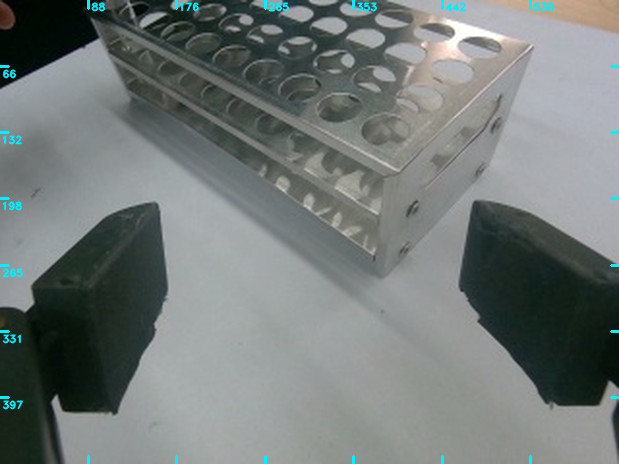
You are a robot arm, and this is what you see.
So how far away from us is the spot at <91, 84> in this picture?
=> The spot at <91, 84> sits 33.7 cm from the camera.
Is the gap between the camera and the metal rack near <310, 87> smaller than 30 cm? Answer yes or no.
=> Yes
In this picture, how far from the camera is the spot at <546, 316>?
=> The distance from the camera to the spot at <546, 316> comes out to 8.1 cm.
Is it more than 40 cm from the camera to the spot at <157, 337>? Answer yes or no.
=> No
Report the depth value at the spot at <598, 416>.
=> The range from the camera to the spot at <598, 416> is 16.7 cm.
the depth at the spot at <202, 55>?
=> The range from the camera to the spot at <202, 55> is 21.0 cm.
